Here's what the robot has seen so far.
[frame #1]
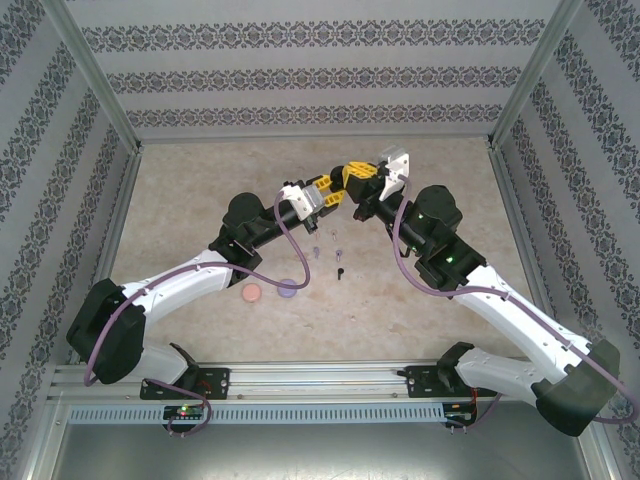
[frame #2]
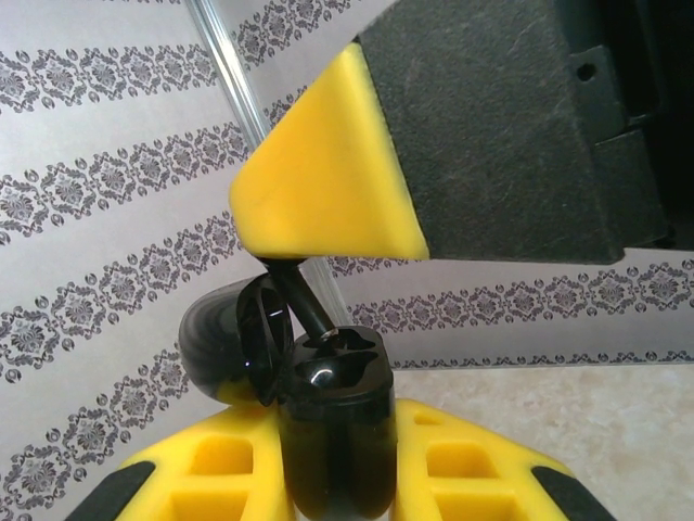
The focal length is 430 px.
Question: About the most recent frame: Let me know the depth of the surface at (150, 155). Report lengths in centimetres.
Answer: 61.3 cm.

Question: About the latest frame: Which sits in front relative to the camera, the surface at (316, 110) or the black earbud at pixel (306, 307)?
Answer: The surface at (316, 110).

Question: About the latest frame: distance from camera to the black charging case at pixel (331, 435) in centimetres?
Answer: 6.9 cm.

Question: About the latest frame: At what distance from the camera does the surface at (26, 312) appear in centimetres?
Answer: 46.4 cm.

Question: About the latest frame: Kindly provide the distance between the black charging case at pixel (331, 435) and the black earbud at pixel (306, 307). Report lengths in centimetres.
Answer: 3.0 cm.

